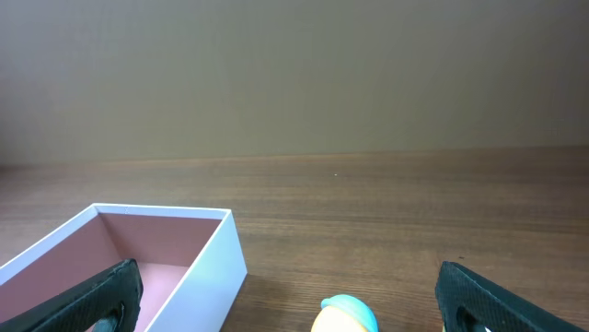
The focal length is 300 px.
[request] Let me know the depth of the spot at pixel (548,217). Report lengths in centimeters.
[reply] Roughly 37.5 cm.
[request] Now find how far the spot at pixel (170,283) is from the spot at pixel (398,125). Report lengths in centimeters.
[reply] Roughly 46.8 cm.
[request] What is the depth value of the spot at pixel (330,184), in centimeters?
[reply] Roughly 51.5 cm.
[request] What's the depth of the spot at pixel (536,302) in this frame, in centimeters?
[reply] Roughly 27.5 cm.
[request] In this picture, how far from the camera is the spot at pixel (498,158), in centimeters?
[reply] Roughly 52.6 cm.
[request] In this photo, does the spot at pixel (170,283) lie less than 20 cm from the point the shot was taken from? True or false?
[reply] False.
